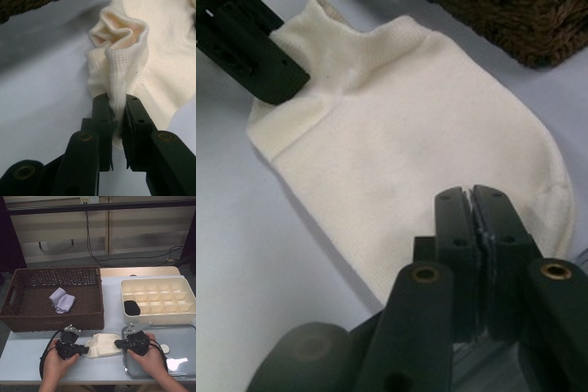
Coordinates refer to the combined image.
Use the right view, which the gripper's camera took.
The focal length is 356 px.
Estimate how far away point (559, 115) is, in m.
0.142
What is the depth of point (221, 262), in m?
0.130
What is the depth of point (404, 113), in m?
0.129
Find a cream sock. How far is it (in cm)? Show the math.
Location: (418, 139)
Opposite edges: (316, 223), (496, 82)
Size in pixels = sqrt((496 - 316)**2 + (223 - 82)**2) = 229 px
Real size ~ 7.9 cm
Depth = focal length * real size / size in pixels = 356 * 7.9 / 229 = 12.3 cm
